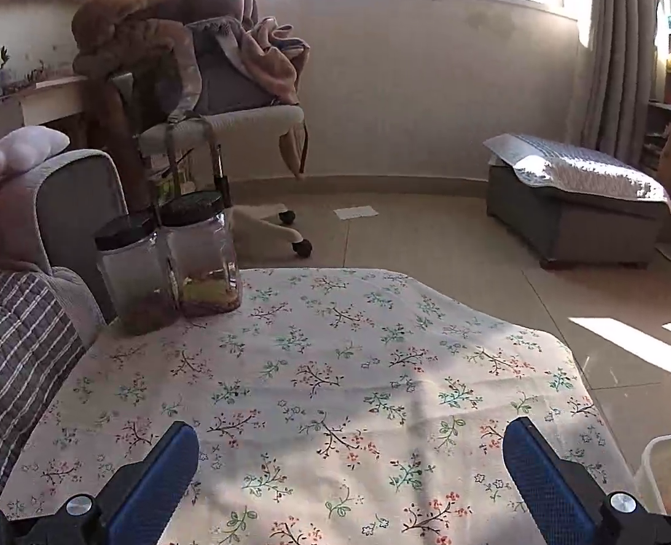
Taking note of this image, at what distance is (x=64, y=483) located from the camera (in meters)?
0.268

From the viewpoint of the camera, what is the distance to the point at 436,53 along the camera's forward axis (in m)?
1.523

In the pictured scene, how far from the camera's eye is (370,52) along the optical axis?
155.9 centimetres

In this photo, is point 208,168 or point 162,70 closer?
point 162,70

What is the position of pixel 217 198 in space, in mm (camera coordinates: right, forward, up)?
(-159, 490, 102)

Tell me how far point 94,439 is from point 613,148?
208.5cm

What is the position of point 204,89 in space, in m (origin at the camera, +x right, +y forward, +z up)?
(-0.385, 0.986, 0.551)

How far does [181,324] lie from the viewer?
1.675 ft

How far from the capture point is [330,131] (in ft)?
5.804

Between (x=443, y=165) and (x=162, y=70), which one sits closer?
(x=162, y=70)

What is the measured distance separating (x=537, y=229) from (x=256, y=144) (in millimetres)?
1363

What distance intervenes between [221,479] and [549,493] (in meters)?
0.305

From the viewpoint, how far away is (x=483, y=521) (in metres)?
0.236

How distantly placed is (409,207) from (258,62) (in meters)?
0.929

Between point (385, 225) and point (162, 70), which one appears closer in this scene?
point (162, 70)

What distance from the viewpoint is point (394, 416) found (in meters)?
0.352

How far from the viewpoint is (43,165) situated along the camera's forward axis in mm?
430
